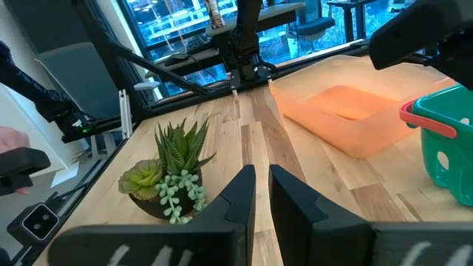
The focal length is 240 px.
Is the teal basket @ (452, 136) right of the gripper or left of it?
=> right
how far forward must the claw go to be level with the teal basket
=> 8.1 cm
